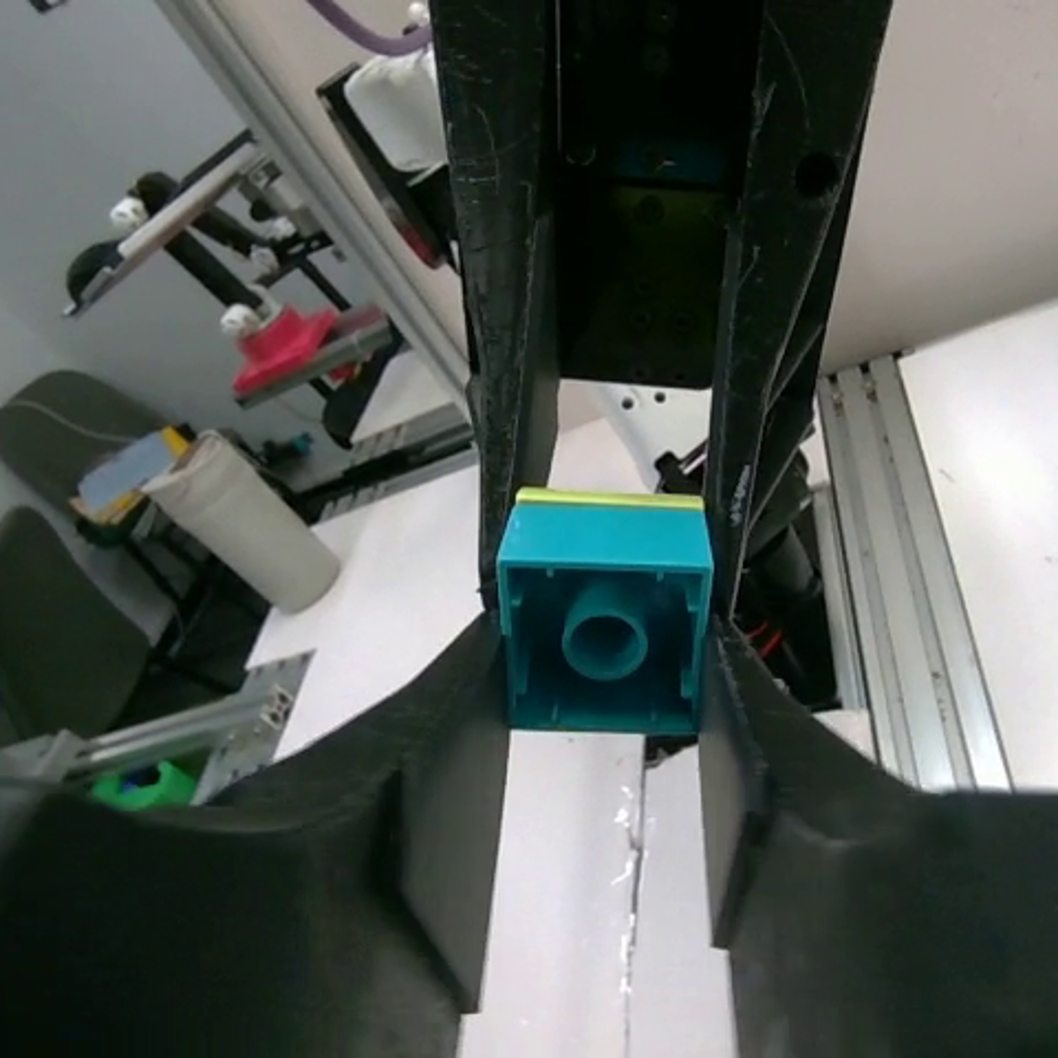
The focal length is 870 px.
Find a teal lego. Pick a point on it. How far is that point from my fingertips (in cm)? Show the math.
Where the fingertips would meet: pixel (606, 634), depth ~ 14.9 cm
Teal lego: pixel (605, 574), depth ~ 13.7 cm
Ahead = object depth - fingertip depth = 13.7 - 14.9 = -1.2 cm
Right of the fingertips ~ 0.0 cm
Down from the fingertips ~ -1.1 cm
Distance = sqrt(ahead**2 + right**2 + down**2) = sqrt((-1.2)**2 + 0.0**2 + (-1.1)**2) = 1.6 cm
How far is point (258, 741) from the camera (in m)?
0.755
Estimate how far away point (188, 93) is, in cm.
202.1
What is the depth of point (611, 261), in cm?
19.5
